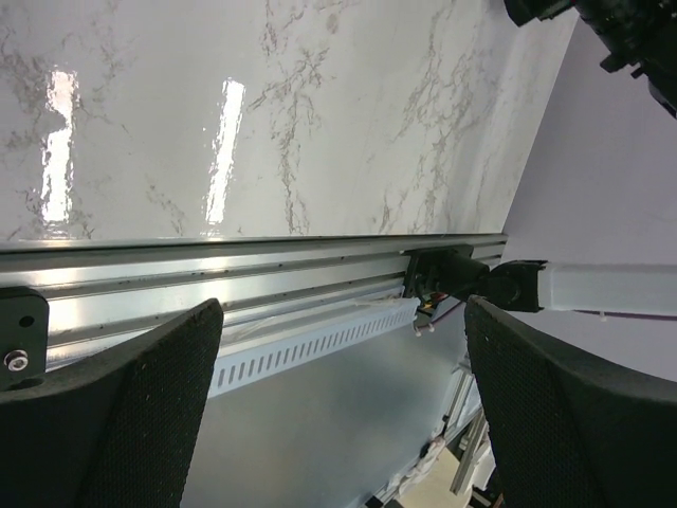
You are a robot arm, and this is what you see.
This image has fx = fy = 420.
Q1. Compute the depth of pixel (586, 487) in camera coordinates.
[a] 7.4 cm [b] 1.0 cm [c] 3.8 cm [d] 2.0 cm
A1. [a] 7.4 cm

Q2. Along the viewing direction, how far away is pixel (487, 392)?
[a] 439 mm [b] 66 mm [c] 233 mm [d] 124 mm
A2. [d] 124 mm

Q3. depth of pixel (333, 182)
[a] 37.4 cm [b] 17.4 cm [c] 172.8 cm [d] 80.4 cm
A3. [a] 37.4 cm

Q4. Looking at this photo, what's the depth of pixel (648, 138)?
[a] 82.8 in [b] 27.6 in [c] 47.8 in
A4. [b] 27.6 in

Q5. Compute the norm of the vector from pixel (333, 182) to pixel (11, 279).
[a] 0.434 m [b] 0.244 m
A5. [b] 0.244 m

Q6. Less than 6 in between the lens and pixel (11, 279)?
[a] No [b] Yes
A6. [a] No

